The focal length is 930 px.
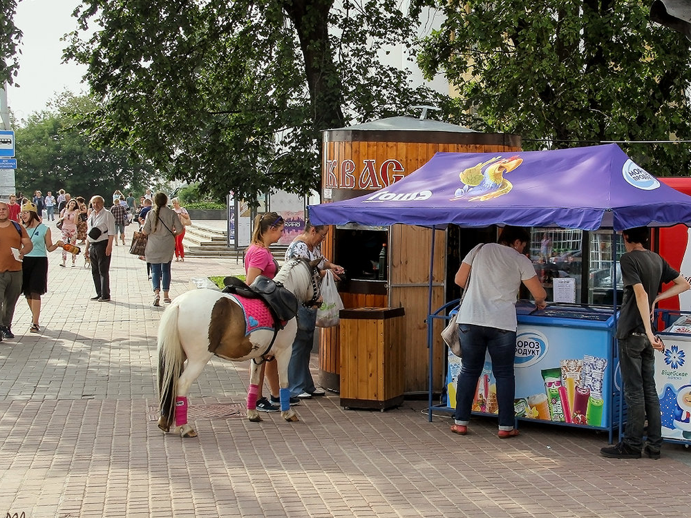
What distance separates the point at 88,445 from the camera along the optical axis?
750 cm

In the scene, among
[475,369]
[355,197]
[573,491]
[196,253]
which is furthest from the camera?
[196,253]

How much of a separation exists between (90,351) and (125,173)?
65.2 m

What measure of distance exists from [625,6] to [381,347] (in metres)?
10.1

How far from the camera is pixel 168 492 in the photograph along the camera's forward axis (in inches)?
243

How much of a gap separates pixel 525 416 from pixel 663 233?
5432 mm

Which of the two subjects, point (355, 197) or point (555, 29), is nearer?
point (355, 197)

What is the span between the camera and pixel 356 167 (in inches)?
386

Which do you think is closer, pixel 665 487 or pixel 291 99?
pixel 665 487

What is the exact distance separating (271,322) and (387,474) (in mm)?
1927

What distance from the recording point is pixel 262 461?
706 centimetres

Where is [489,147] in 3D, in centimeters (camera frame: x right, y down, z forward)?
(156, -121, 1003)

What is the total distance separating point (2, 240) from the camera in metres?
12.5

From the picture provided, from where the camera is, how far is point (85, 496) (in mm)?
6065

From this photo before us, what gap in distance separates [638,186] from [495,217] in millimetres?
1244

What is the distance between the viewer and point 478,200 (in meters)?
8.02

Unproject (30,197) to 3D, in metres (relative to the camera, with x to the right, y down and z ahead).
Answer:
(-24.79, -4.86, 72.94)

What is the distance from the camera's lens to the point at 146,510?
577 cm

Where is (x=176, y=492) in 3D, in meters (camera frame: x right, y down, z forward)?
(-1.13, 1.55, 6.18)

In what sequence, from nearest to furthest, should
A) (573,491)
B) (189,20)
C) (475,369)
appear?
1. (573,491)
2. (475,369)
3. (189,20)

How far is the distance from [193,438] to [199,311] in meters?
1.09

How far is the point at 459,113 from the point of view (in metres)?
16.5

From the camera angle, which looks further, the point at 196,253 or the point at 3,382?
the point at 196,253
